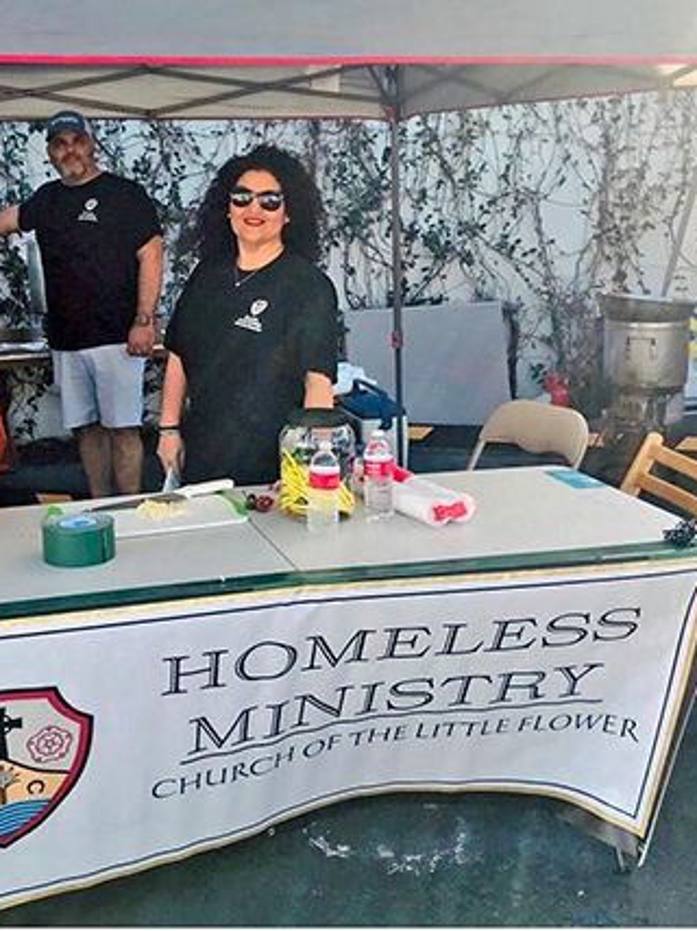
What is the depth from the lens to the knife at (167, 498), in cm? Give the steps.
Edge pixels: (84, 512), (234, 484)
Physical size across the line of sight ~ 32.8 cm
Size in the image = sqrt((234 - 84)**2 + (512 - 484)**2) = 153 px
Focal length ~ 1110 px
Distance from the camera = focal length * physical size / size in the image = 1110 * 32.8 / 153 = 238.0 cm
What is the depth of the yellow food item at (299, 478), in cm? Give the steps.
Edge pixels: (278, 499), (355, 500)
Physical size across the line of sight ~ 16.0 cm
Size in the image = sqrt((355 - 278)**2 + (500 - 499)**2) = 77 px
Distance from the camera = focal length * physical size / size in the image = 1110 * 16.0 / 77 = 230.6 cm
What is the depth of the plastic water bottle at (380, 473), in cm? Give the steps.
Edge pixels: (379, 437), (377, 519)
Physical size across the line of sight ~ 16.9 cm
Size in the image = sqrt((379 - 377)**2 + (519 - 437)**2) = 82 px
Distance from the camera = focal length * physical size / size in the image = 1110 * 16.9 / 82 = 228.8 cm
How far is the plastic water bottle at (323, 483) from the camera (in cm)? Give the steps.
Edge pixels: (326, 445), (323, 532)
Physical size across the line of sight ~ 17.0 cm
Size in the image = sqrt((326 - 323)**2 + (532 - 445)**2) = 87 px
Distance from the camera = focal length * physical size / size in the image = 1110 * 17.0 / 87 = 216.9 cm
